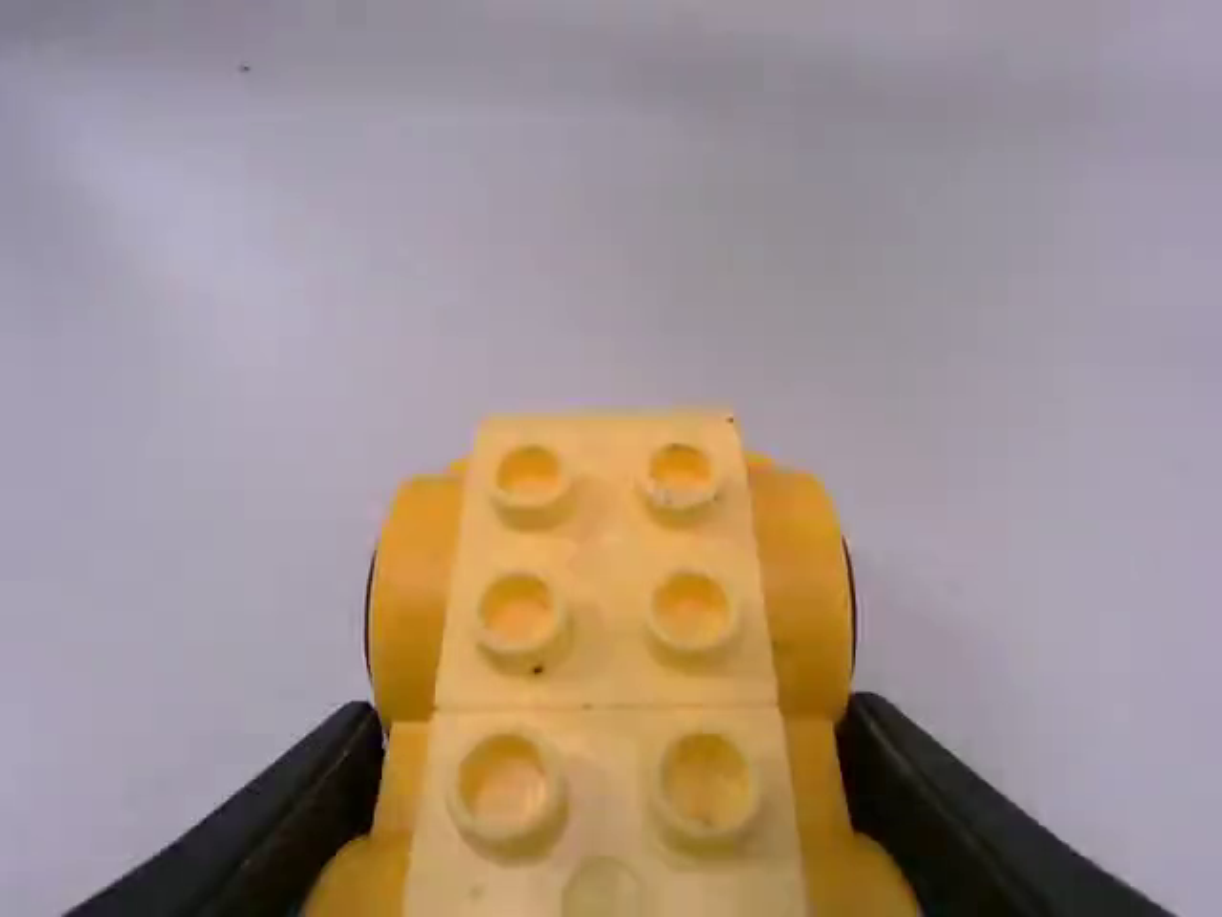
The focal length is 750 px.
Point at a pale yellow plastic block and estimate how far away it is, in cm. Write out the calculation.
Location: (604, 587)
Endpoints: (454, 563), (756, 558)
Span in the image = sqrt((756 - 454)^2 + (563 - 558)^2) = 302 px
Real span: about 3.0 cm
Distance from the camera = focal length * real span / span in the image = 750 * 3.0 / 302 = 7.5 cm
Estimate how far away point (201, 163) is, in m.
0.205
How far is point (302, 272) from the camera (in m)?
0.175
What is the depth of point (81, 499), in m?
0.133
